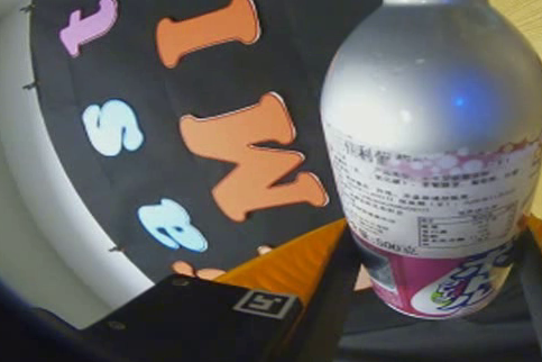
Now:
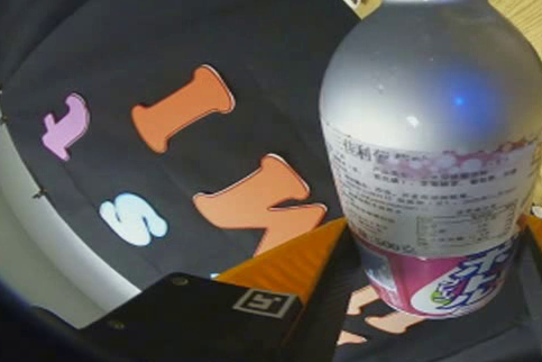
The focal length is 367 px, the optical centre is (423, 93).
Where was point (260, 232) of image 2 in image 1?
[231, 166]
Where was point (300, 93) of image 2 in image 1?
[322, 41]
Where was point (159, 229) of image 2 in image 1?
[133, 143]
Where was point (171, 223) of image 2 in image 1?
[147, 138]
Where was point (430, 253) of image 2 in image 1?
moved
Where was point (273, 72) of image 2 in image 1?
[306, 17]
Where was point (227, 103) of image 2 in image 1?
[251, 35]
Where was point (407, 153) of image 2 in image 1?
moved
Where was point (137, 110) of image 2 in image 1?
[164, 23]
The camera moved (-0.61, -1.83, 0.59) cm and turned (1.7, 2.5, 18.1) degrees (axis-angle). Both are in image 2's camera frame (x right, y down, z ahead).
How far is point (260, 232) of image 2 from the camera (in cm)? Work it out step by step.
In image 1: (231, 166)
Lens distortion: too large to triangulate
Depth ≈ 60.4 cm
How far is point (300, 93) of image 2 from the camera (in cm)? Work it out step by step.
In image 1: (322, 41)
Lens distortion: too large to triangulate
Depth ≈ 63.2 cm
